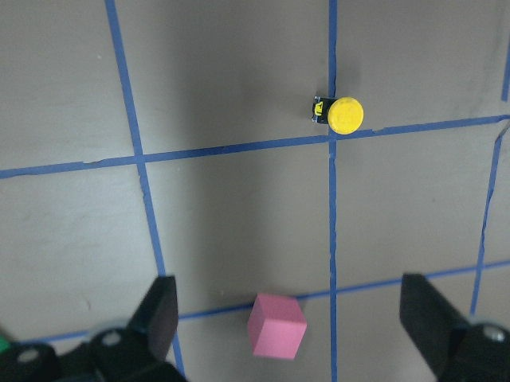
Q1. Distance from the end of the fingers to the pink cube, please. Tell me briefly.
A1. Around 34.7 cm to the pink cube.

